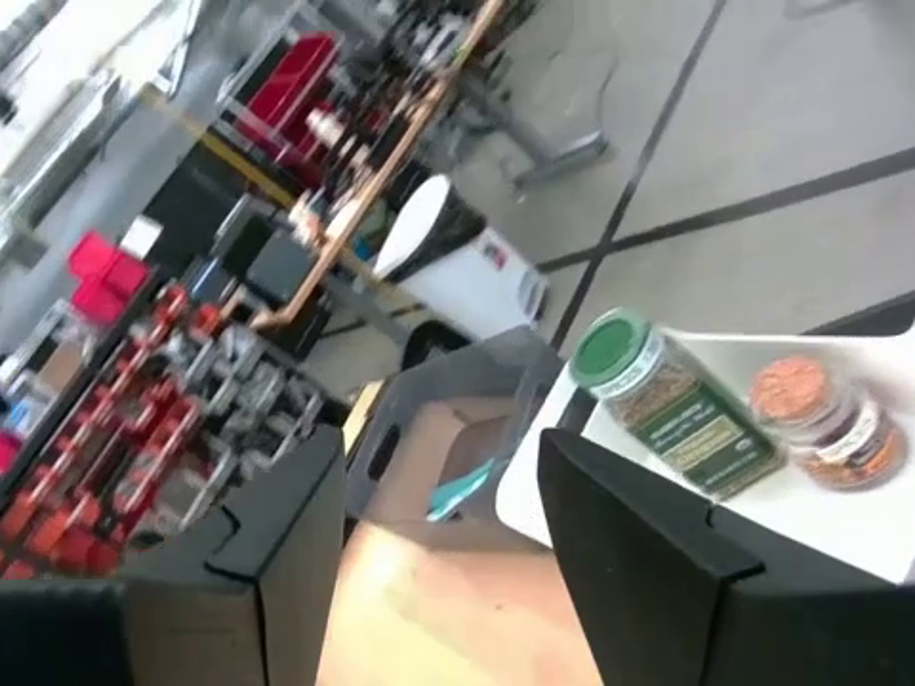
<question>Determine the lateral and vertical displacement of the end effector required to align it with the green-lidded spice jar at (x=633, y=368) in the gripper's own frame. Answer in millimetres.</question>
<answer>right by 102 / down by 50</answer>
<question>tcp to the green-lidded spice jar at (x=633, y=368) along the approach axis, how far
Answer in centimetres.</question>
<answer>15.8</answer>
